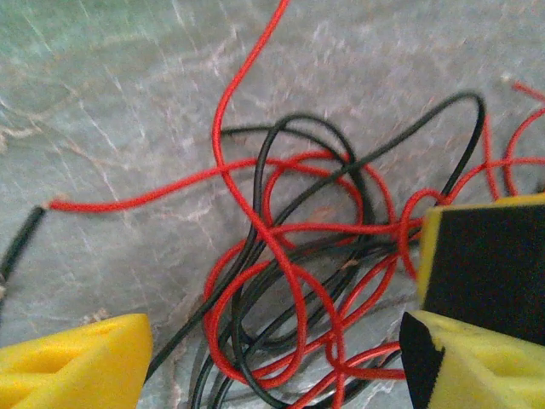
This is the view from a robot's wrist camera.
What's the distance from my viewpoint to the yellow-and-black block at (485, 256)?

Maybe 8.7cm.

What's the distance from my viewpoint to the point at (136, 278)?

Maybe 13.0cm.

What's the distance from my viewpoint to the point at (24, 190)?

Maybe 12.3cm.

